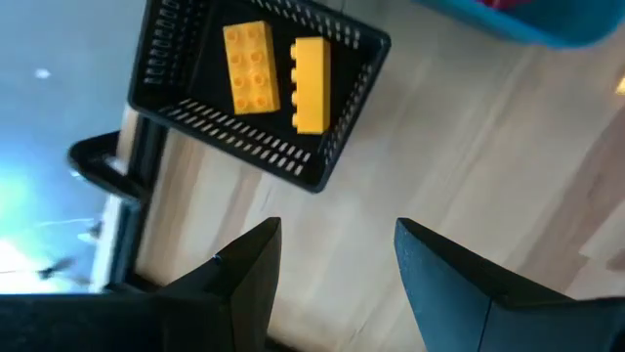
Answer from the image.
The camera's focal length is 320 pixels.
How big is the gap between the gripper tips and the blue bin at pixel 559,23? 0.213 meters.
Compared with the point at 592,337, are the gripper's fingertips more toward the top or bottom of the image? Top.
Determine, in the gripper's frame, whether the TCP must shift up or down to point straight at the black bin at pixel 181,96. Up.
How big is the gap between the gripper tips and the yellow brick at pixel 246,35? 0.179 meters.
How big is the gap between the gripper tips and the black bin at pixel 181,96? 0.212 meters.
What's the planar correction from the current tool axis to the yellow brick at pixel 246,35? 0.060 meters to the left, 0.075 meters up.
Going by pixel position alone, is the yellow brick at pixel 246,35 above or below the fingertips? Above.
